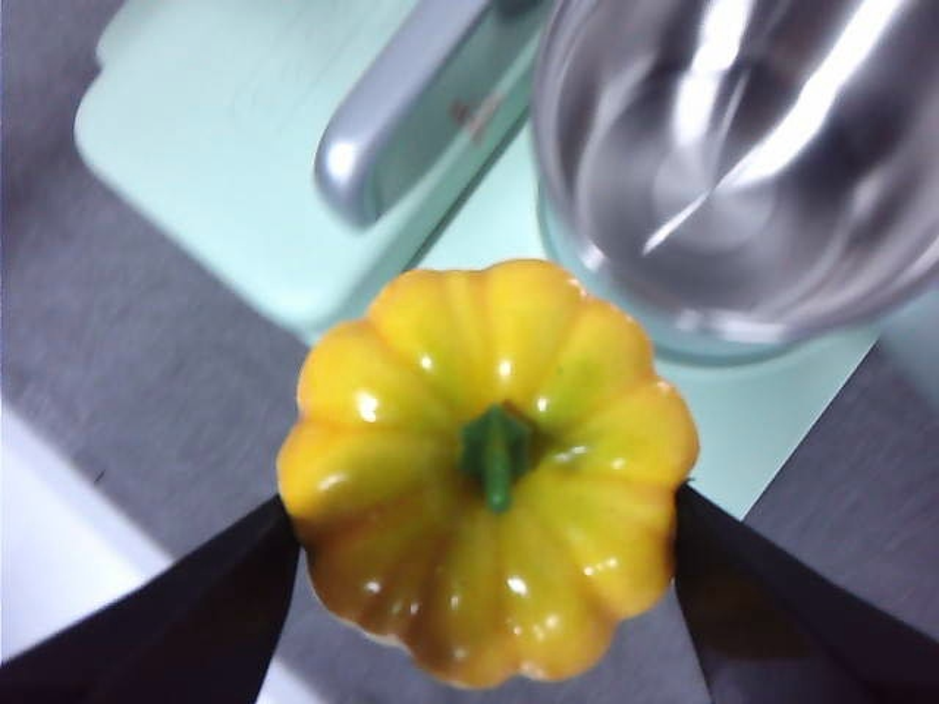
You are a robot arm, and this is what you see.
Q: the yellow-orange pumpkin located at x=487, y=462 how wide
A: 6.8 cm
